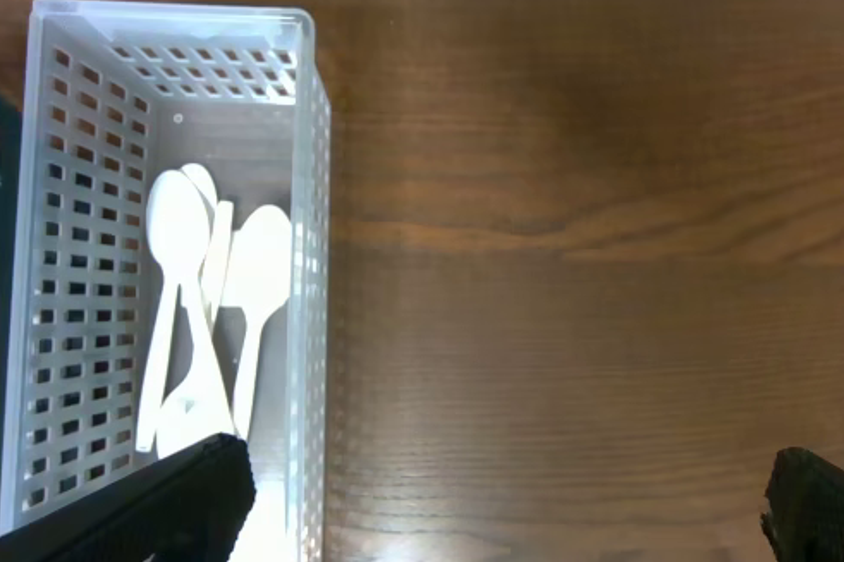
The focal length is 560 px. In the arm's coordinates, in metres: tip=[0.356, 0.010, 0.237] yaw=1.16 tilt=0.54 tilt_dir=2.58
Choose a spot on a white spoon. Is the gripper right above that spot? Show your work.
White spoon: at (256, 291)
Going straight down, the gripper lands at: (470, 379)
Offset right in the picture ≈ -0.127 m
Offset up in the picture ≈ 0.052 m
Picture right, in the arm's axes = (cos(yaw), sin(yaw)) = (cos(1.16), sin(1.16)) = (0.399, 0.917)
Picture up, in the arm's axes = (-sin(yaw), cos(yaw)) = (-0.917, 0.399)
Move = offset right × picture right + offset up × picture up = -0.127 × (0.399, 0.917) + 0.052 × (-0.917, 0.399) = (-0.098, -0.096) m
Goal = tip + move = (0.356, 0.010) + (-0.098, -0.096) = (0.258, -0.086) m
Distance to move = √((-0.098)² + (-0.096)²) = 0.137 m
Lined up (within 0.02 m)? 0.137 ≥ 0.02, so no
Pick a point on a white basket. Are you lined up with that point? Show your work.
White basket: at (169, 85)
Going straight down, the gripper lands at: (470, 379)
Offset right in the picture ≈ -0.174 m
Offset up in the picture ≈ 0.167 m
Picture right, in the arm's axes = (cos(yaw), sin(yaw)) = (cos(1.16), sin(1.16)) = (0.399, 0.917)
Picture up, in the arm's axes = (-sin(yaw), cos(yaw)) = (-0.917, 0.399)
Move = offset right × picture right + offset up × picture up = -0.174 × (0.399, 0.917) + 0.167 × (-0.917, 0.399) = (-0.223, -0.093) m
Goal = tip + move = (0.356, 0.010) + (-0.223, -0.093) = (0.133, -0.083) m
Distance to move = √((-0.223)² + (-0.093)²) = 0.242 m
Lined up (within 0.02 m)? 0.242 ≥ 0.02, so no
